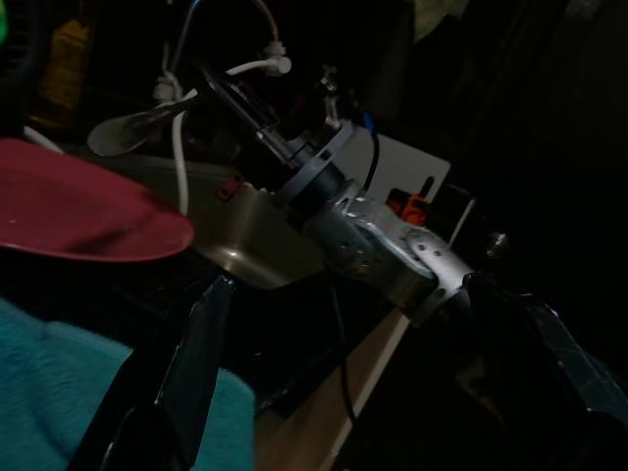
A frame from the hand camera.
Query: Give me the direct distance from the surface at <309, 190> to the surface at <370, 223>.
A. 4.5 cm
B. 2.7 cm
Result: A
Query: In three-dimensional space, how far apart are the surface at <191, 287> and the surface at <201, 323>?
Result: 1.2 cm.
Query: From where this photo was taken, how far away is the surface at <201, 323>?
A. 4.0 cm
B. 5.8 cm
C. 8.4 cm
D. 12.2 cm
Result: C
Query: What's the length of the vector from the surface at <595, 368> to the surface at <137, 222>?
A. 33.9 cm
B. 17.8 cm
C. 123.2 cm
D. 64.6 cm
Result: A
Query: The surface at <137, 222> or the surface at <370, 223>: which one is farther away from the camera?
A. the surface at <137, 222>
B. the surface at <370, 223>
Result: A
